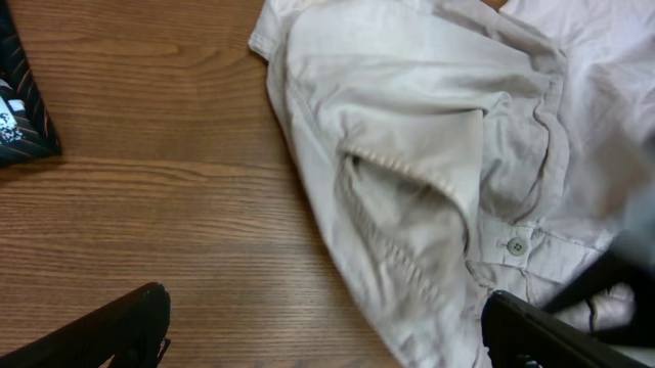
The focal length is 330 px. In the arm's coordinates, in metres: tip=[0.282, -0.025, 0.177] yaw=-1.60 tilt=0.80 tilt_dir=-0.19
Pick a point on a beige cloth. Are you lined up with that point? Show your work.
Beige cloth: pixel (417, 82)
Where the gripper would land if it went straight down: (288, 299)
Error right in the image ≈ 0.106 m
Error up in the image ≈ 0.191 m
Image right, in the arm's axes = (cos(yaw), sin(yaw)) = (cos(-1.60), sin(-1.60)) = (-0.029, -1.000)
Image up, in the arm's axes = (-sin(yaw), cos(yaw)) = (1.000, -0.029)
Move = error right × image right + error up × image up = 0.106 × (-0.029, -1.000) + 0.191 × (1.000, -0.029) = (0.188, -0.112) m
Goal = tip + move = (0.282, -0.025) + (0.188, -0.112) = (0.470, -0.137) m
Length of the move = √(0.188² + (-0.112)²) = 0.219 m
Lined up (within 0.02 m)? 0.219 ≥ 0.02, so no
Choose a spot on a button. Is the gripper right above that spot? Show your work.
Button: pixel (517, 246)
Where the gripper would land if it went straight down: (288, 299)
Error right in the image ≈ 0.210 m
Error up in the image ≈ 0.048 m
Image right, in the arm's axes = (cos(yaw), sin(yaw)) = (cos(-1.60), sin(-1.60)) = (-0.029, -1.000)
Image up, in the arm's axes = (-sin(yaw), cos(yaw)) = (1.000, -0.029)
Move = error right × image right + error up × image up = 0.210 × (-0.029, -1.000) + 0.048 × (1.000, -0.029) = (0.042, -0.211) m
Goal = tip + move = (0.282, -0.025) + (0.042, -0.211) = (0.324, -0.236) m
Length of the move = √(0.042² + (-0.211)²) = 0.215 m
Lined up (within 0.02 m)? 0.215 ≥ 0.02, so no
